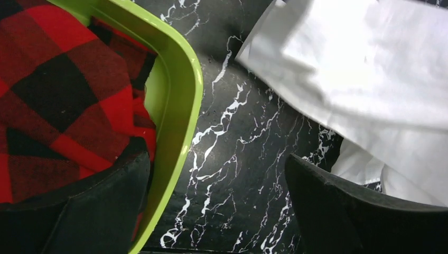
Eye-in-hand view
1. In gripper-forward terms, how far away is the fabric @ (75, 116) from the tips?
0.7 inches.
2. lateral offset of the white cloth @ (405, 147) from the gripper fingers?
Right: 10.7 inches.
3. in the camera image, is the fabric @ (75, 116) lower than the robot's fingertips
No.
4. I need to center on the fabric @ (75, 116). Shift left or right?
Left.
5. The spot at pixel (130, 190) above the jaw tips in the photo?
No.
